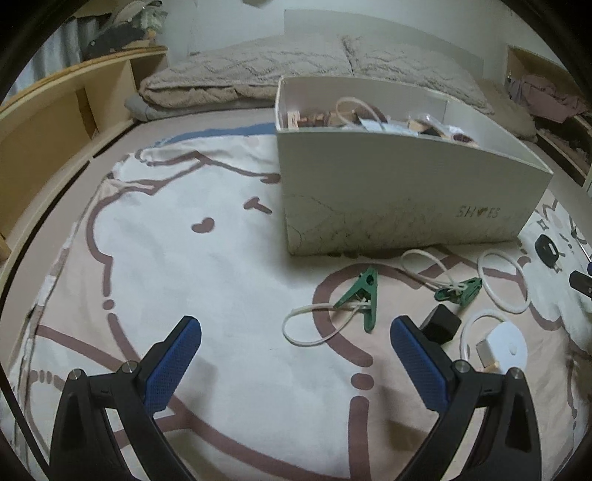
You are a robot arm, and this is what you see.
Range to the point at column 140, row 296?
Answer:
16 centimetres
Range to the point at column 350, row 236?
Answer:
18 centimetres
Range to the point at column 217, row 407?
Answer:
11 centimetres
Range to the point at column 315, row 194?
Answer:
15 centimetres
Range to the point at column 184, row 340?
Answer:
9 centimetres
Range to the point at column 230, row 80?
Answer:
52 centimetres
